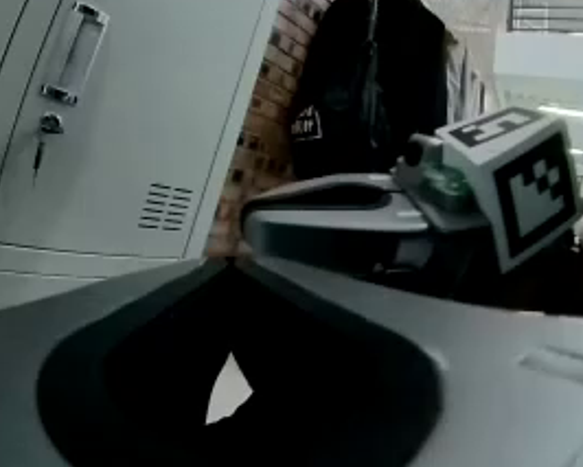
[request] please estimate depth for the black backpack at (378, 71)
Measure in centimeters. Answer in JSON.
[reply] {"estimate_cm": 106.8}
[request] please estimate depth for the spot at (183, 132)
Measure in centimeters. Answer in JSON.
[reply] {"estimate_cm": 38.9}
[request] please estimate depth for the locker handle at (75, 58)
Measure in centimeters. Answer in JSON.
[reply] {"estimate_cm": 25.4}
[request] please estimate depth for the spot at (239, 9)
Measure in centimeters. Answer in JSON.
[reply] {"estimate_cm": 37.1}
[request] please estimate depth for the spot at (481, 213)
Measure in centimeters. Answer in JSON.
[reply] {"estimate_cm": 16.6}
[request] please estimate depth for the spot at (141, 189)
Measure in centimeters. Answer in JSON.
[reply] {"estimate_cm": 37.8}
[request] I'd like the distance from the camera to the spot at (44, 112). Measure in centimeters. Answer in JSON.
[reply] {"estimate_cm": 25.7}
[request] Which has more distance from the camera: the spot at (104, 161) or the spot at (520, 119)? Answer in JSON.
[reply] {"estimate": "spot at (104, 161)"}
